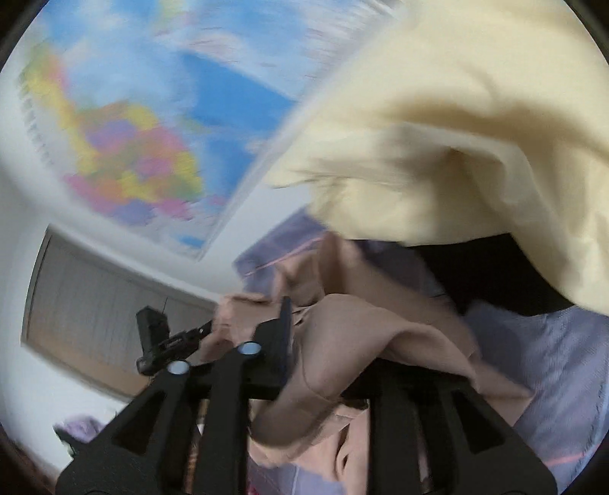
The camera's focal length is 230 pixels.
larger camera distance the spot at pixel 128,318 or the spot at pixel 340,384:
The spot at pixel 128,318.
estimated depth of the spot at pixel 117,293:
110.0 cm.
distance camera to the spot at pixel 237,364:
7.1 cm.
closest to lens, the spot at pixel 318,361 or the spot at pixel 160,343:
The spot at pixel 318,361.
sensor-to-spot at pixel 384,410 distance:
5.1 cm.
